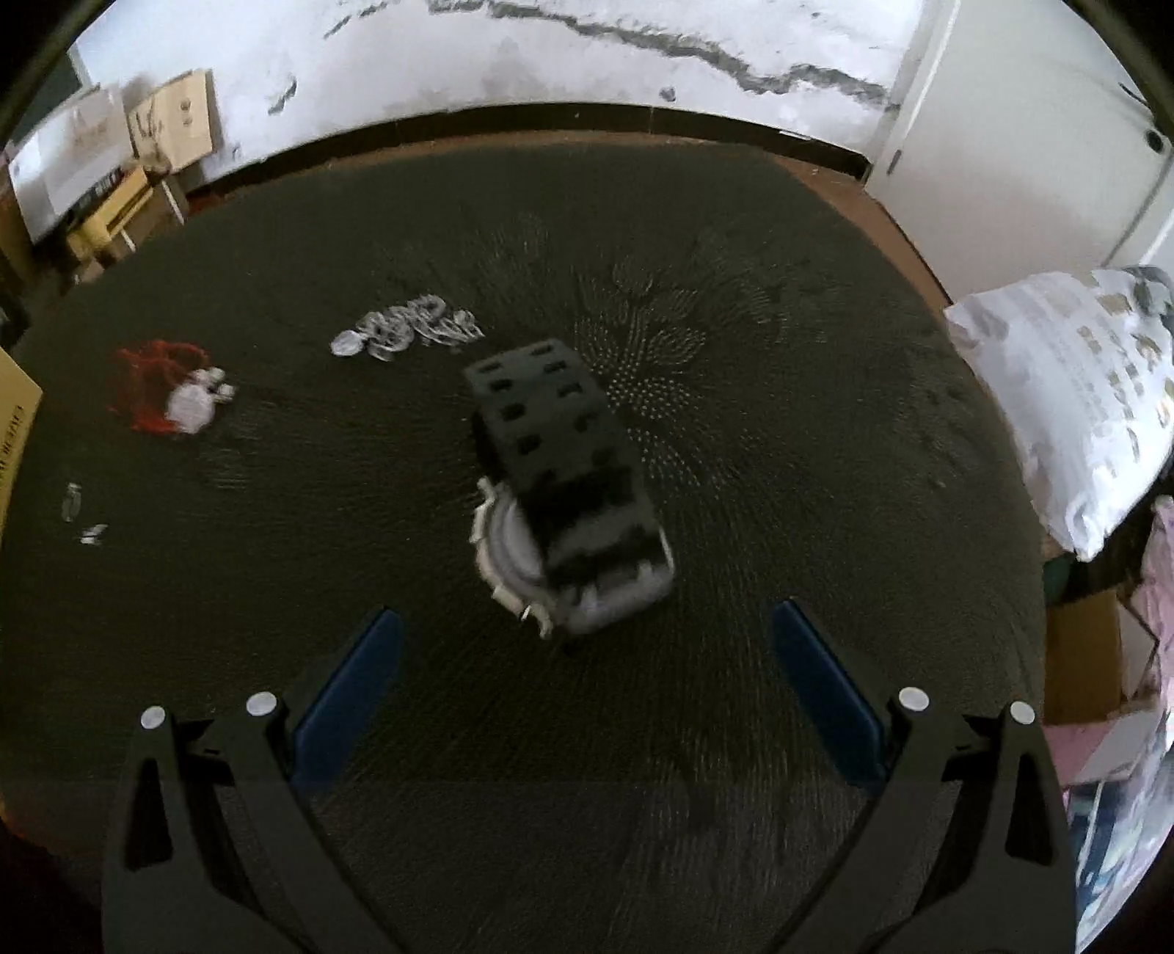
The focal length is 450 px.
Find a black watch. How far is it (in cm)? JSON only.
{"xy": [566, 499], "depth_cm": 7.5}
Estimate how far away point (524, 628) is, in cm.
12.3
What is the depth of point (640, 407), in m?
0.155
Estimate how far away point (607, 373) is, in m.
0.160
